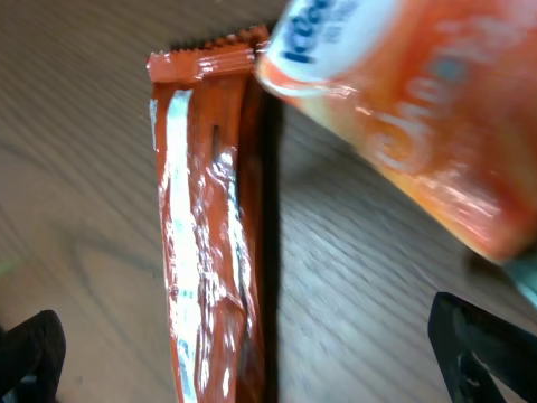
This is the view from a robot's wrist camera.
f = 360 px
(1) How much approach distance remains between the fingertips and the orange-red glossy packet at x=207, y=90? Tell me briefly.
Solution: Looks like 5.4 cm.
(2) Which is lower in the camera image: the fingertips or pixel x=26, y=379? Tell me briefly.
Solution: Pixel x=26, y=379 is lower in the camera image.
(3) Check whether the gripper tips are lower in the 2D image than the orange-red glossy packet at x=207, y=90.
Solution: Yes.
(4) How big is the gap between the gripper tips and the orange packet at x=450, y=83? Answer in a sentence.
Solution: The gap is 7.5 cm.
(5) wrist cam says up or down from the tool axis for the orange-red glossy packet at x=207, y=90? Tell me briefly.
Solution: Up, in the camera frame.
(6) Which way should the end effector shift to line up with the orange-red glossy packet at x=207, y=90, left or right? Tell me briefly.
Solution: Left, as far as I can tell.
